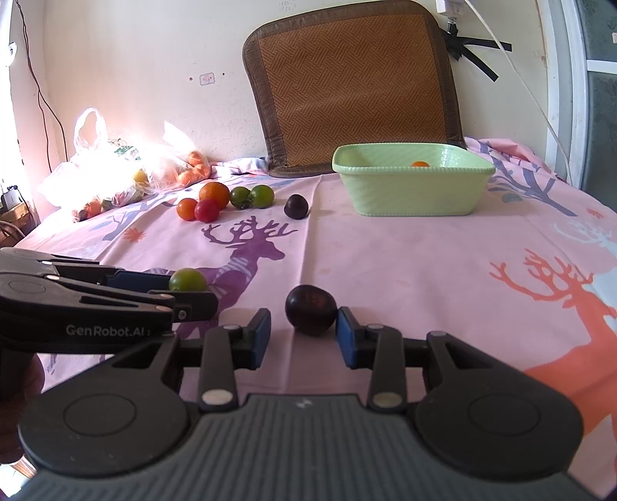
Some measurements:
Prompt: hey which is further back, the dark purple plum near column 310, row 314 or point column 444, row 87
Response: point column 444, row 87

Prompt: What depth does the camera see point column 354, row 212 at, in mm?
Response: Maybe 298 mm.

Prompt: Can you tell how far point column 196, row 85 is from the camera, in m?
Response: 0.51 m.

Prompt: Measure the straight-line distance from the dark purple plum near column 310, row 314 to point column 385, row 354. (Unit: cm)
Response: Best guess: 6 cm.

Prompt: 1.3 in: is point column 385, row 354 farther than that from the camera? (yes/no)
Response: Yes

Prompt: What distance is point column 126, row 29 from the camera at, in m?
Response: 0.44 m from the camera.

